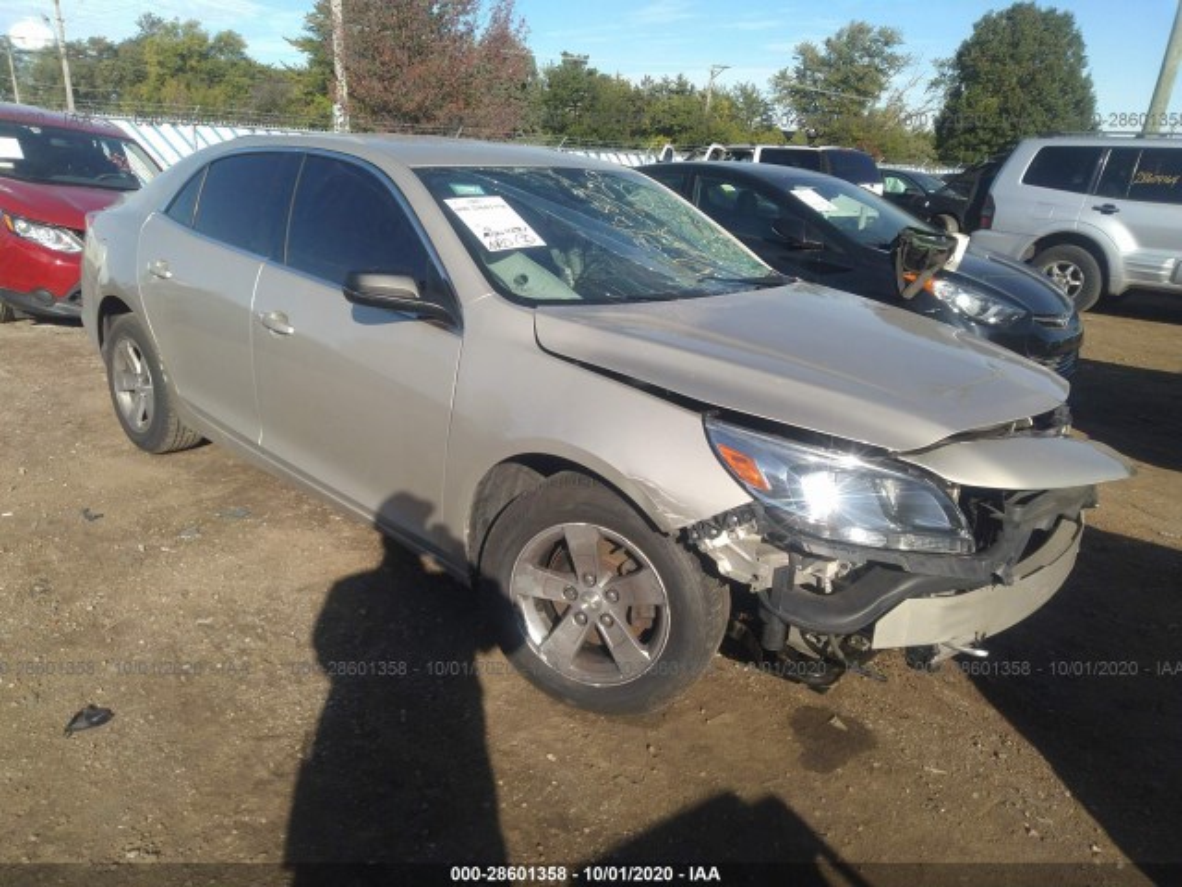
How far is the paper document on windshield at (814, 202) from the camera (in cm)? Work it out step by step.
Edge pixels: (796, 187), (832, 212)
Real size ≈ 30.3 cm
Size in the image = √((832 − 796)² + (212 − 187)²) = 44 px
Focal length ≈ 930 px
Distance = focal length × real size / size in the image = 930 × 30.3 / 44 = 640.4 cm
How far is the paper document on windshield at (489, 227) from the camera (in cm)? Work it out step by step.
Edge pixels: (445, 199), (546, 244)
Real size ≈ 39.3 cm
Size in the image = √((546 − 445)² + (244 − 199)²) = 111 px
Distance = focal length × real size / size in the image = 930 × 39.3 / 111 = 329.3 cm
